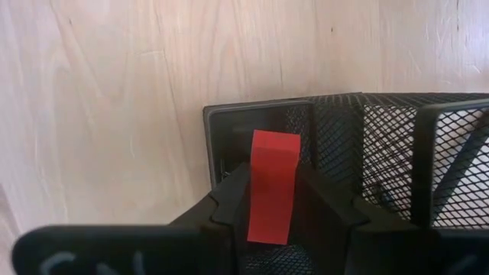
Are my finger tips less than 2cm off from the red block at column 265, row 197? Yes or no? yes
